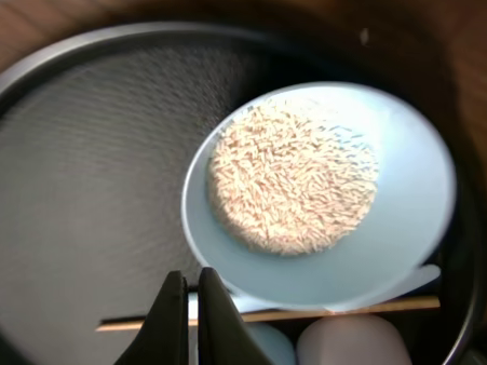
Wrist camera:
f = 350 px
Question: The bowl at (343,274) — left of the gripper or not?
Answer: No.

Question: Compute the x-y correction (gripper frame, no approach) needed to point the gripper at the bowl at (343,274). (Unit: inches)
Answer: 3.4 inches right, 2.6 inches down.

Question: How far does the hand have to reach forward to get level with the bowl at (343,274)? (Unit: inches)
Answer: 3.4 inches.

